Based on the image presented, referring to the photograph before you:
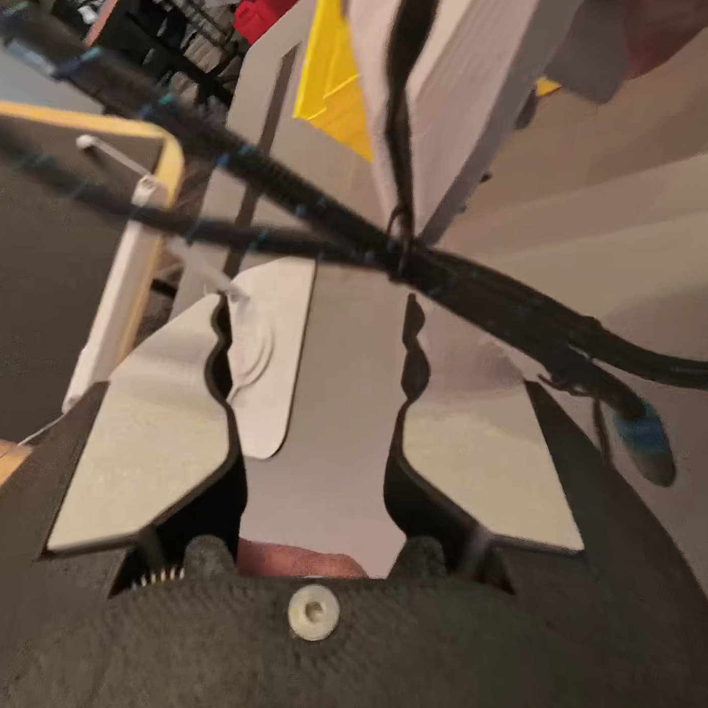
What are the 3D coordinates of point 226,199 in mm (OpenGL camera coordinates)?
(-212, 253, -630)

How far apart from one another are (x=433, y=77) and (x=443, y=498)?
7.1 centimetres

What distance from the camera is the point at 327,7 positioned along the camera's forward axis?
0.368m

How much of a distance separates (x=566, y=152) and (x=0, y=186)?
1.511 ft

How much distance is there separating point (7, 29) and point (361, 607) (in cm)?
8.5

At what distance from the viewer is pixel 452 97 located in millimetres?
70

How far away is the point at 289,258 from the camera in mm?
464

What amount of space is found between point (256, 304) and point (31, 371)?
0.241 meters

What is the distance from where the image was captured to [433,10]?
83 millimetres

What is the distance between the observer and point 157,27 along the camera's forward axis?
230.8 cm

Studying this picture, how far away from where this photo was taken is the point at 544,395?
9.0 cm

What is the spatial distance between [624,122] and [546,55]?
261 mm

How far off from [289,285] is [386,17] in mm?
376

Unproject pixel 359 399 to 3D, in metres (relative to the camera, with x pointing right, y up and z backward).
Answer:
(0.001, -0.037, -0.346)

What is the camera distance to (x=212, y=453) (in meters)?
0.072

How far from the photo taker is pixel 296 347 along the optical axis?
41.2 cm

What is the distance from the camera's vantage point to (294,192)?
0.063 m

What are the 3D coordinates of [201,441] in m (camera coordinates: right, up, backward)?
(-0.029, -0.016, -0.074)
